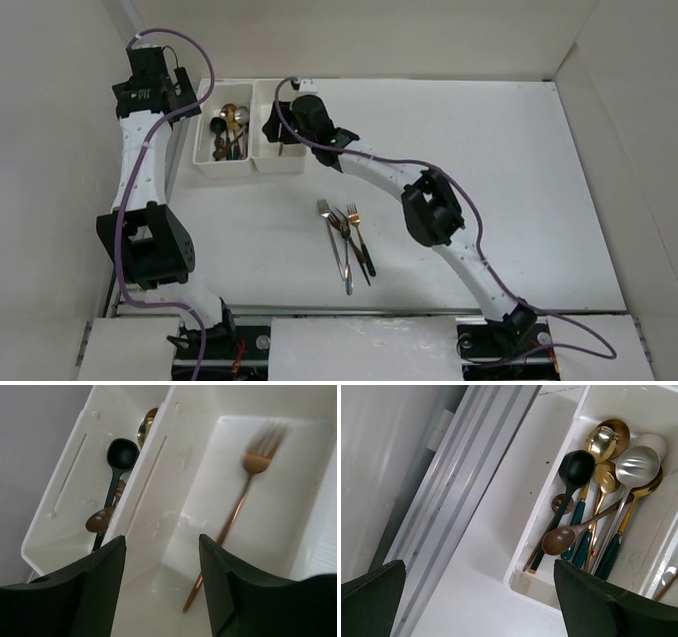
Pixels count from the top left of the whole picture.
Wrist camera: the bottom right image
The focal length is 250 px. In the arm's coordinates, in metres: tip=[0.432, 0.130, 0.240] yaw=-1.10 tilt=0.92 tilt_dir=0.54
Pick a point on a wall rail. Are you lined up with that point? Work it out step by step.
Wall rail: pixel (452, 489)
Where the gripper would land if it went straight down: (497, 552)
Gap right in the picture: about -0.071 m
Gap up in the picture: about 0.099 m
Picture right, in the arm's axes = (cos(yaw), sin(yaw)) = (cos(-1.10), sin(-1.10)) = (0.454, -0.891)
Picture up, in the arm's axes = (-sin(yaw), cos(yaw)) = (0.891, 0.454)
Move = gap right * picture right + gap up * picture up = -0.071 * (0.454, -0.891) + 0.099 * (0.891, 0.454) = (0.056, 0.108) m
New position = tip + move = (0.432, 0.130) + (0.056, 0.108) = (0.488, 0.238) m
Distance to move = sqrt(0.056^2 + 0.108^2) = 0.122 m
Lined up (within 0.02 m)? 0.122 >= 0.02, so no
